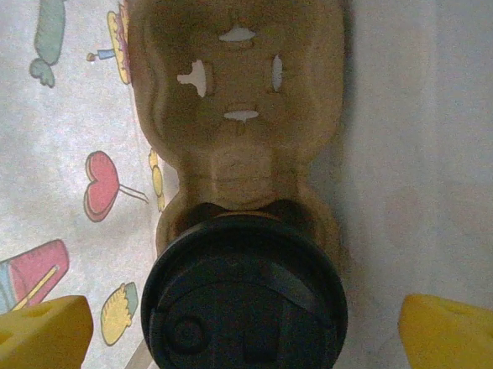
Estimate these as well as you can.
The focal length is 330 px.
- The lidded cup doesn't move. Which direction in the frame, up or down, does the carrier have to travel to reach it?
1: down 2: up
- 1: down
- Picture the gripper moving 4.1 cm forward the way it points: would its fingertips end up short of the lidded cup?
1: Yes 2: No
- 2: No
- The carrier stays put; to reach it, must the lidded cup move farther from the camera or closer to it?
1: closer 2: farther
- 2: farther
